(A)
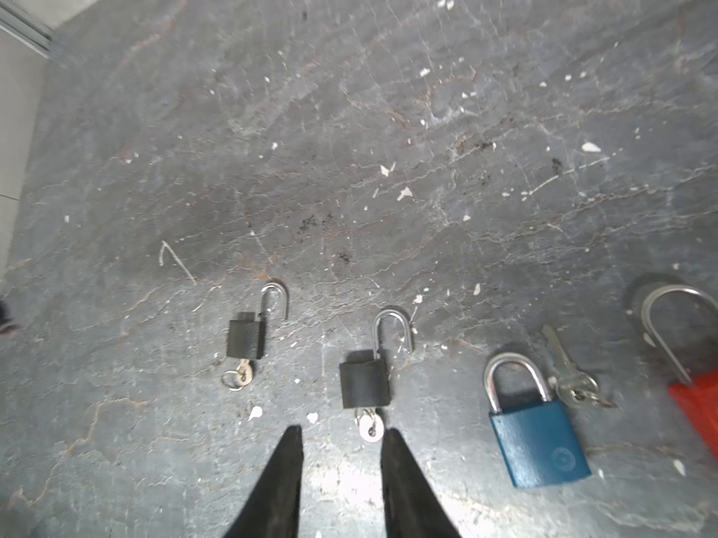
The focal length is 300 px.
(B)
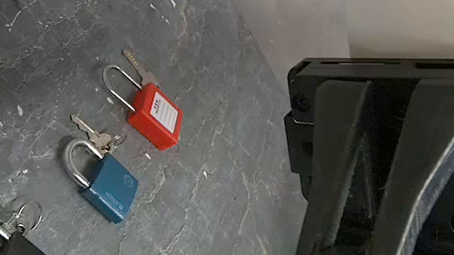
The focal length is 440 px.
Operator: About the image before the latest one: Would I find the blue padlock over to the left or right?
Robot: right
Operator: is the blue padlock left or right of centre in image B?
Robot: left
